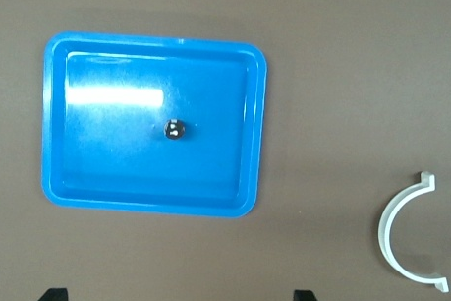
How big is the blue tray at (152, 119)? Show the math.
Real size ≈ 33.4 cm
Edge pixels: (43, 117), (261, 131)
Apparent size = √((261 - 43)² + (131 - 117)²) = 218 px
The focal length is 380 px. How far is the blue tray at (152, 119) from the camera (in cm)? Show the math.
Depth = focal length · real size / apparent size = 380 · 33.4 / 218 = 58.2 cm
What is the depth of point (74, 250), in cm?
62.6
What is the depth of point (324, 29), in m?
0.588
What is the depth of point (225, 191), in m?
0.615
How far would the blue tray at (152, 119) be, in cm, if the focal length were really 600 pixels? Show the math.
Depth = focal length · real size / apparent size = 600 · 33.4 / 218 = 91.9 cm
